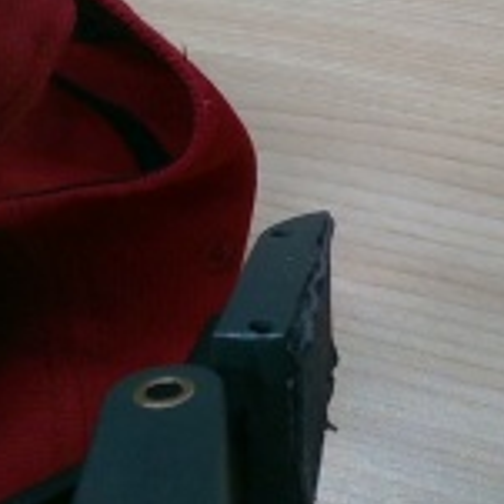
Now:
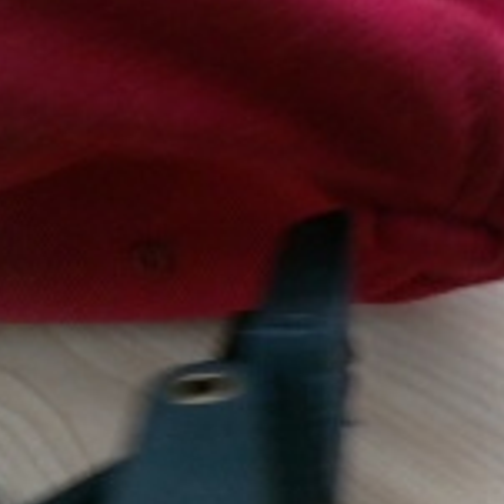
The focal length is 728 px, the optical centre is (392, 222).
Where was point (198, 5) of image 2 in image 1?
moved
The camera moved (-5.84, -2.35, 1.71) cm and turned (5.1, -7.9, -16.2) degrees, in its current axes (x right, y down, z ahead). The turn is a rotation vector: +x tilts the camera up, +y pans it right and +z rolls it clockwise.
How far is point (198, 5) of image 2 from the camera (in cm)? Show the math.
Match in image 1: it moved, so can't triangulate
Depth ≈ 7.0 cm
